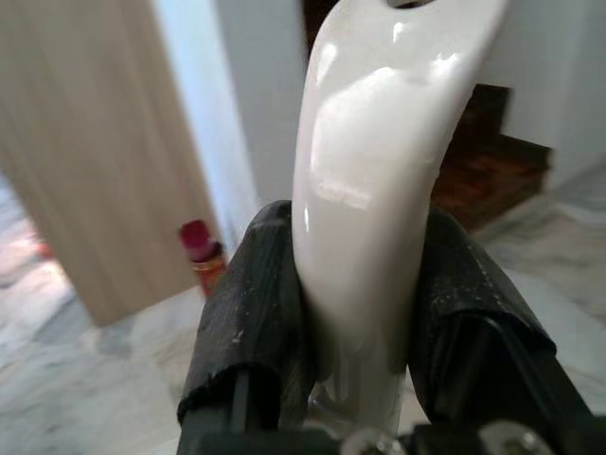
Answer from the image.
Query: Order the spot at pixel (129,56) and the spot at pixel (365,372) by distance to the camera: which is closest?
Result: the spot at pixel (365,372)
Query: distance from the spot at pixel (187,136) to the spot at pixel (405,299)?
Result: ~1051 mm
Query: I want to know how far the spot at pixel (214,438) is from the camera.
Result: ~72 mm
